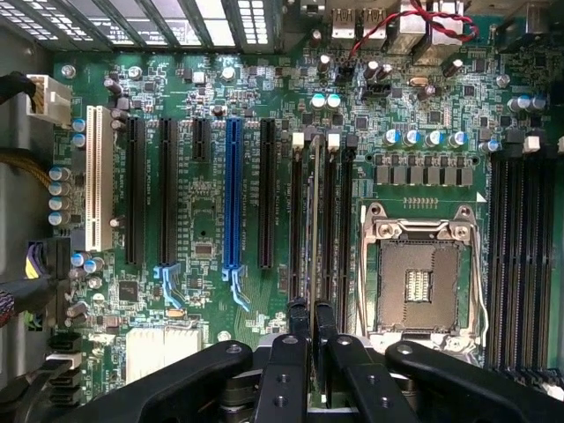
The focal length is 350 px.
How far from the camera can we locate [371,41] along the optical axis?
0.666ft

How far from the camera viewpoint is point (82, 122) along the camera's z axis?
0.682 ft

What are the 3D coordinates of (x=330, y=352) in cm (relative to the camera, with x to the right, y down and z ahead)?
(1.5, 4.3, 10.9)

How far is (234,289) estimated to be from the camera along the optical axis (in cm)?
20.3

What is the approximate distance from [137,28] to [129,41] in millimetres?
19

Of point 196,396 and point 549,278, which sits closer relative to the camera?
point 196,396

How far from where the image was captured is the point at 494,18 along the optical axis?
0.202m

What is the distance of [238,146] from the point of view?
0.206 metres

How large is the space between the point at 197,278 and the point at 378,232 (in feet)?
0.380

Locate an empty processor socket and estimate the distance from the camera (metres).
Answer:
[421,283], 0.216 metres

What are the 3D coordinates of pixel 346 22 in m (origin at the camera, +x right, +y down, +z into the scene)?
(0.038, -0.111, 0.198)

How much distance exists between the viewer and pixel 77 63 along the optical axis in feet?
0.705

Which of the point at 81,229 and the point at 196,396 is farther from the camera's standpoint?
the point at 81,229

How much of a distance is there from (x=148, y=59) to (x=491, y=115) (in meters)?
0.217

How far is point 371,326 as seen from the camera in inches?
8.51

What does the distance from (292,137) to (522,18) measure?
0.475 ft

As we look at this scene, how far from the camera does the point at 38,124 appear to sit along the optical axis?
21.0 centimetres

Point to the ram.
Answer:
(314, 220)

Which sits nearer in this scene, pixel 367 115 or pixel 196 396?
pixel 196 396
